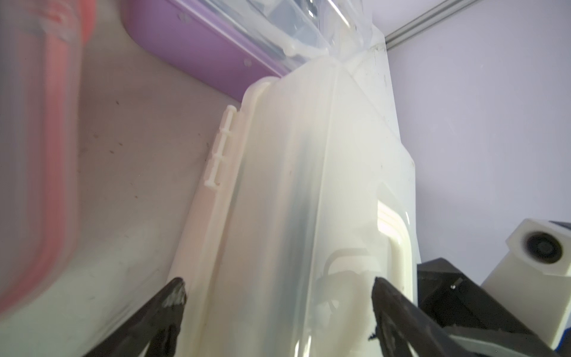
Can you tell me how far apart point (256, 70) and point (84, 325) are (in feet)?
0.635

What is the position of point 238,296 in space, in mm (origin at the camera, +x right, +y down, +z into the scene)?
(-20, 52, 92)

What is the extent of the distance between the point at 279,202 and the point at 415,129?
683 millimetres

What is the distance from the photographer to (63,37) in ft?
0.229

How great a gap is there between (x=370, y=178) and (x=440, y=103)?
0.624 meters

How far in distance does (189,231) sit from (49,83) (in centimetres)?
11.4

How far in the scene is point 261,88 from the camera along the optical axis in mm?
132

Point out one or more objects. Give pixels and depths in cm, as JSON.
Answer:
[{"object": "box wall", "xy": [293, 185], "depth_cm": 9.7}]

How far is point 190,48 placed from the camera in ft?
0.489

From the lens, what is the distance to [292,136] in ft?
0.336

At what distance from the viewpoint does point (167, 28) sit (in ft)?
0.443

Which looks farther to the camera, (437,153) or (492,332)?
(437,153)

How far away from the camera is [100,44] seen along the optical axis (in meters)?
0.140

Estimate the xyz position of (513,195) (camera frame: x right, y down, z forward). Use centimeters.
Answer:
(56.2, 4.4, 48.3)

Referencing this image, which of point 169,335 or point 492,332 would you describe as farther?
point 492,332

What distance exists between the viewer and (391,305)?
0.079 m

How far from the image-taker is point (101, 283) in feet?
0.415
